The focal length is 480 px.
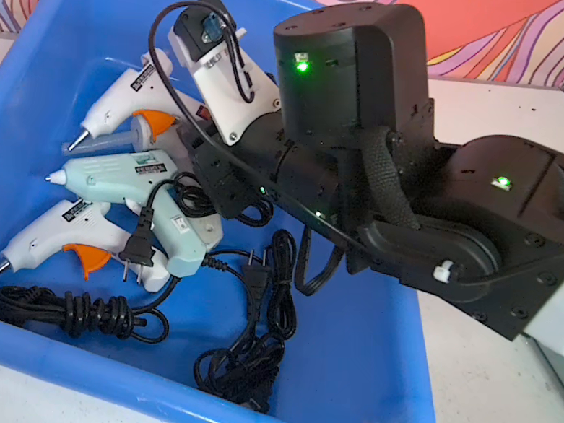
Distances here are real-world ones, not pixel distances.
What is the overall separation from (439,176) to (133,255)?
0.21 metres

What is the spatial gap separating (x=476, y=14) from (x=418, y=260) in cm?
56.0

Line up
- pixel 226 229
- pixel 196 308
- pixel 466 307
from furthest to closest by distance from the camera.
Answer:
pixel 226 229 > pixel 196 308 > pixel 466 307

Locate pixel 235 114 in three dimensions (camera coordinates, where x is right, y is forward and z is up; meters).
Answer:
(-0.036, 0.359, 0.067)

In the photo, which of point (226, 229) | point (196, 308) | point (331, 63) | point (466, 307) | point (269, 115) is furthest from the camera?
point (226, 229)

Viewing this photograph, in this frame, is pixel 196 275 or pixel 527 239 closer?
pixel 527 239

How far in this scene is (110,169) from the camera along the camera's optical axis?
15.05 inches

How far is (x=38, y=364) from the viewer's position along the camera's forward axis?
0.21m

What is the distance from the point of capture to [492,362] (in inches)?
20.69

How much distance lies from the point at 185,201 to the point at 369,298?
15.3cm

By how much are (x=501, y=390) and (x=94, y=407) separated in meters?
0.36

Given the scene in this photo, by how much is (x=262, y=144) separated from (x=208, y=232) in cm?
10.4

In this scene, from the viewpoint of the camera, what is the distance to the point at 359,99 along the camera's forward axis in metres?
0.27

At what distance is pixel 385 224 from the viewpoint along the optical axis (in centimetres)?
28.8

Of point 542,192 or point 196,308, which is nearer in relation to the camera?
point 542,192

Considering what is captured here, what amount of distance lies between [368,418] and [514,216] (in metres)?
0.14

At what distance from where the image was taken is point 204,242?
1.262ft

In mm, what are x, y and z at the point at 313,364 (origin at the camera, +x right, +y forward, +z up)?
(17, 384, -104)

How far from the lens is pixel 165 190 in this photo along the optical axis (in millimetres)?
397

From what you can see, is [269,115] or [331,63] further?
[269,115]

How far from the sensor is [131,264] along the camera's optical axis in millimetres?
383

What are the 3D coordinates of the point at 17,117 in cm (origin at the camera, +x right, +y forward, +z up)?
(-19.2, 31.7, 6.5)

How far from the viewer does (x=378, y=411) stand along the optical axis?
31.7cm
